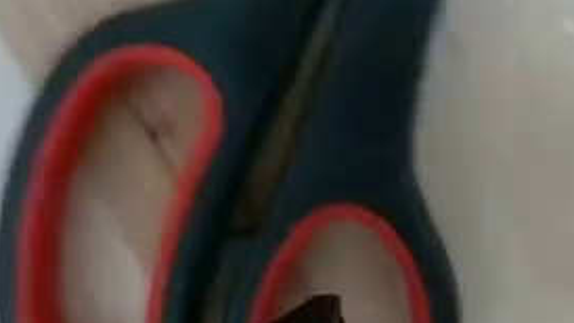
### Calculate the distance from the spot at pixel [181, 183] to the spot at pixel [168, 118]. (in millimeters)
around 10 millimetres

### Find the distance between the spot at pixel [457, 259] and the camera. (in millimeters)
around 110 millimetres

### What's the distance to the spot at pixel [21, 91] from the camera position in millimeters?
around 112 millimetres

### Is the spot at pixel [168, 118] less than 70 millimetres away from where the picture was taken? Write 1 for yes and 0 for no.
0

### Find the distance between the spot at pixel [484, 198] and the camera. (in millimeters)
around 106 millimetres

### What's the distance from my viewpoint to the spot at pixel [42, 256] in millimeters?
around 117 millimetres

